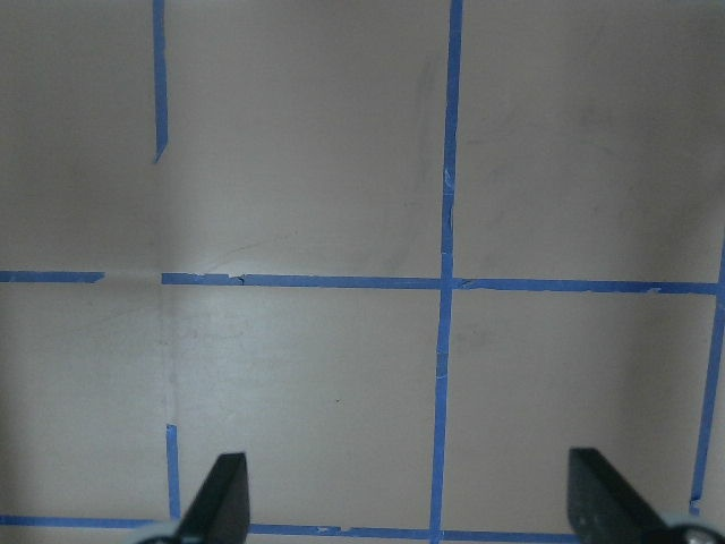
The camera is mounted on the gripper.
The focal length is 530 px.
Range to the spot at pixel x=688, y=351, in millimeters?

461 millimeters, roughly.

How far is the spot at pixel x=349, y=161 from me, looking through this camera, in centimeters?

Roughly 44.3 centimeters.

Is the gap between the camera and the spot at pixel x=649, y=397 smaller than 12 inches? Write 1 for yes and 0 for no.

0

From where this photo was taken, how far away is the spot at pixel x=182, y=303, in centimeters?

I'd say 46.7 centimeters.

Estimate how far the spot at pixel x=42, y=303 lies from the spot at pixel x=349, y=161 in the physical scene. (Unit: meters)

The distance is about 0.302 meters.

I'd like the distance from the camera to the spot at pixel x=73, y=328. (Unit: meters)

Around 0.473 meters.

